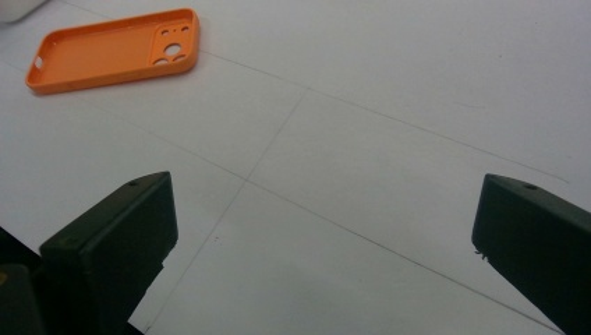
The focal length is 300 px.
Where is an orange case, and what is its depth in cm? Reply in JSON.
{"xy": [142, 46], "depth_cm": 28.4}
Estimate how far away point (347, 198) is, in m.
0.20
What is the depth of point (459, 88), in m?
0.23
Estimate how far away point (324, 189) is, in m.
0.20
